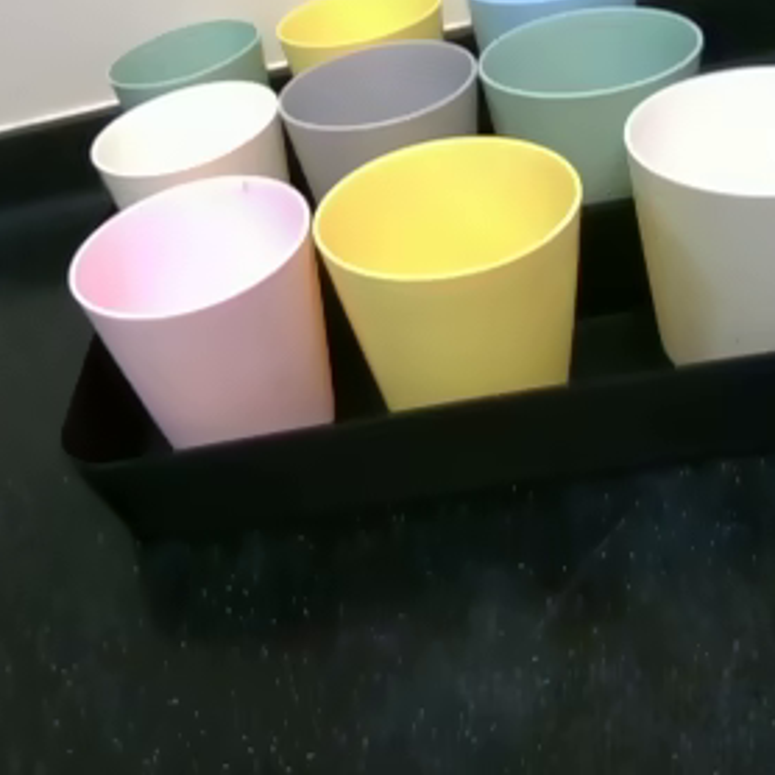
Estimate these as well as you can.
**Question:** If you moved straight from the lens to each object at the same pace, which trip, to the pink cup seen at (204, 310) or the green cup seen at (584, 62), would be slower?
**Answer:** the green cup

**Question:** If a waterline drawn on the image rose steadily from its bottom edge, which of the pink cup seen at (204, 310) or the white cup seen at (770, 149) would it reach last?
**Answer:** the white cup

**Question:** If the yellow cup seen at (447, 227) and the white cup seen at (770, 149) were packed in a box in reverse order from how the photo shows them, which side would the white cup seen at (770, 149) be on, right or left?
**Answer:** left

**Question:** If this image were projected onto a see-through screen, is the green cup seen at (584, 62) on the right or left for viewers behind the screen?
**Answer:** left

